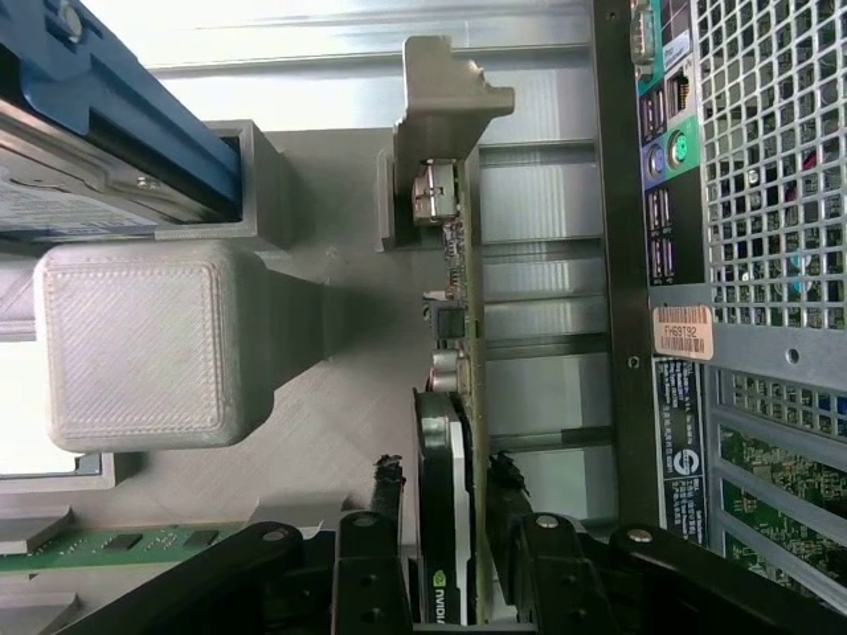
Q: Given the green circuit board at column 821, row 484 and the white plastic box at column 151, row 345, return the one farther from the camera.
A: The green circuit board
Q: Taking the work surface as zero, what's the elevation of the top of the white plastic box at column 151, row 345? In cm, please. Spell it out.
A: Fourteen centimetres
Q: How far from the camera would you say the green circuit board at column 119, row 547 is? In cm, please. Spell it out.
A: Nineteen centimetres
